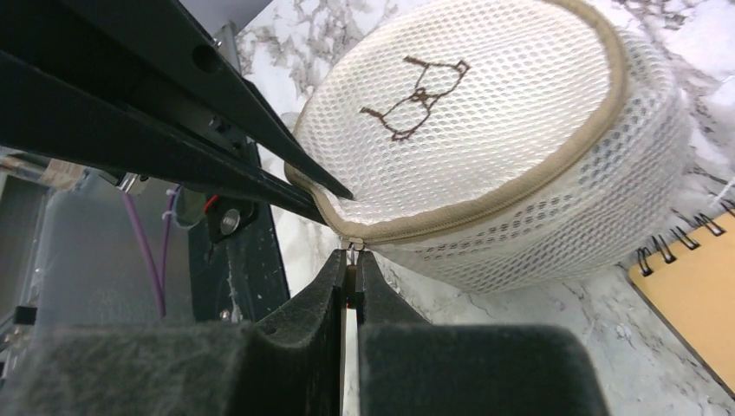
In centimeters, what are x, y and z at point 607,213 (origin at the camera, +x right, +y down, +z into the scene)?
(9.5, 0.1, 14.9)

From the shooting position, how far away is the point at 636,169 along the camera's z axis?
0.463ft

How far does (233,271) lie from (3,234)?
2.742 feet

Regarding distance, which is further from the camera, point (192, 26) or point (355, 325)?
point (192, 26)

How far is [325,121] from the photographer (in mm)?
185

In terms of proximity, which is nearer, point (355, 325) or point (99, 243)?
point (355, 325)

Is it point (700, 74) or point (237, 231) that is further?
point (237, 231)

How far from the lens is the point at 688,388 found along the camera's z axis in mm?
183

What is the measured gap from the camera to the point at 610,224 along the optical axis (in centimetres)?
15.4

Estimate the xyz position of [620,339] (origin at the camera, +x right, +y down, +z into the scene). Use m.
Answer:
(0.137, 0.070, 0.203)

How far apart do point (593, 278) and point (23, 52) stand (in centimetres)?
26.6

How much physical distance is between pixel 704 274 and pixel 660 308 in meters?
0.027

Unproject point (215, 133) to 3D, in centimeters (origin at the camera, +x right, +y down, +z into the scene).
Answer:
(-5.7, -2.9, 13.8)

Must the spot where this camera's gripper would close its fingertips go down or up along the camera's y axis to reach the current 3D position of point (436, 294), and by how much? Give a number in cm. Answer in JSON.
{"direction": "down", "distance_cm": 4.1}

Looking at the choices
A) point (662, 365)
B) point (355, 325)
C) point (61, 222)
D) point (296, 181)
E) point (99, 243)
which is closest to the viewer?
point (355, 325)

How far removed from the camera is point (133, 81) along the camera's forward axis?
11.6 cm

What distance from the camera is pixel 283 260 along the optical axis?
0.358 metres

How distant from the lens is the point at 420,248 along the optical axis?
0.147m

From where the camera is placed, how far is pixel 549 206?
0.450 ft

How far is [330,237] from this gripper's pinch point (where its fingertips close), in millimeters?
191

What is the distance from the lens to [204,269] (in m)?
0.414

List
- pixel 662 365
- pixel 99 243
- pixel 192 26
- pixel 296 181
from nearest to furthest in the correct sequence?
pixel 192 26, pixel 296 181, pixel 662 365, pixel 99 243

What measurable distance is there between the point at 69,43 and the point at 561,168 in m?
0.155

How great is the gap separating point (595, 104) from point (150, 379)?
5.98 inches

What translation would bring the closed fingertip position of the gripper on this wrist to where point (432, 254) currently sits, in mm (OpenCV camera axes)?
(32, -1, 2)

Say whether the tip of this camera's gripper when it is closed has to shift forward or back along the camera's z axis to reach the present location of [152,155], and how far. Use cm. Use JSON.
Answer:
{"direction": "back", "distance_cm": 3.1}

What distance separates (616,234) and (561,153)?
57 mm
